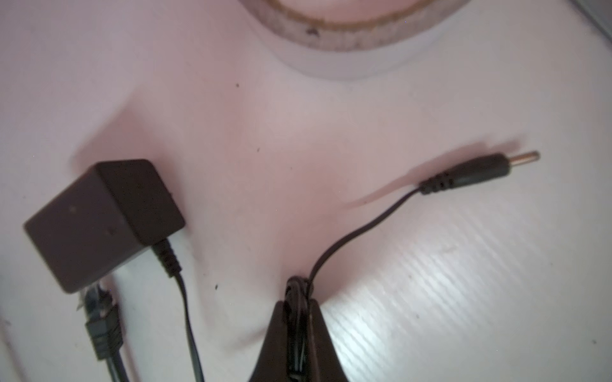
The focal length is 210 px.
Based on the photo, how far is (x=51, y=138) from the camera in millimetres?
107

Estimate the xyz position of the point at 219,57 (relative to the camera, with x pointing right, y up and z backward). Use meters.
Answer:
(-0.030, 0.050, -0.085)

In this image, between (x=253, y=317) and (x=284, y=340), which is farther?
(x=253, y=317)

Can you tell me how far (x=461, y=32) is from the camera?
0.228 ft

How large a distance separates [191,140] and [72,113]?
0.063m

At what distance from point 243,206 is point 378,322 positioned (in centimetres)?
7.6

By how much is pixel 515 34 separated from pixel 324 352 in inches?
4.33

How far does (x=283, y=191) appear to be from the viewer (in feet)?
0.298

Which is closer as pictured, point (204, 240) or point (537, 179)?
point (537, 179)

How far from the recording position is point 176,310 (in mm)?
113

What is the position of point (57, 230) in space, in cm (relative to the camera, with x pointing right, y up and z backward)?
(-10.0, -1.6, -9.0)

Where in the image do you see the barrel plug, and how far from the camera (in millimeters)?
(480, 171), 73 millimeters

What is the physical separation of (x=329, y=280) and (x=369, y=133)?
6.1 centimetres

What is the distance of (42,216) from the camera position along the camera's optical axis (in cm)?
9.0

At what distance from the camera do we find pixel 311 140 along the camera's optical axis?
0.277ft

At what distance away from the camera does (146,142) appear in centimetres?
9.8

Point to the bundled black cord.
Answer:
[348,237]

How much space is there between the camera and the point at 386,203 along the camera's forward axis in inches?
3.30

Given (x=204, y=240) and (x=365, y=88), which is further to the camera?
(x=204, y=240)
